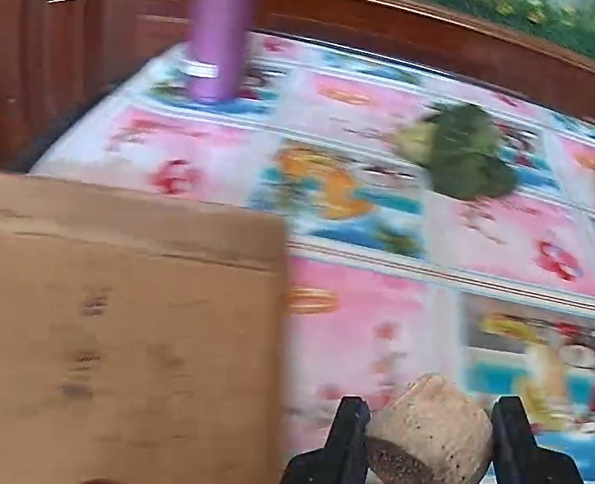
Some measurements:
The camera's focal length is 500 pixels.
Is the camera more than 0.2 m away from the tan block at pixel (429,452)? -> no
whether the spot at (213,429) is farther from the viewer than the cardboard tray at pixel (107,301) -> no
Compute the depth of the spot at (250,372) in camera coordinates. -> Maybe 0.235 m.
Can you tell how far the spot at (342,5) is from the camera? -> Roughly 1.182 m.
Out of the spot at (574,139) and the spot at (34,326), which is closer in? -> the spot at (34,326)
Please tell me the depth of the spot at (196,464) as seen from the camera. -> I'd say 0.193 m.
How far does the spot at (55,401) lie from the point of view of this shot? -> I'd say 0.204 m.
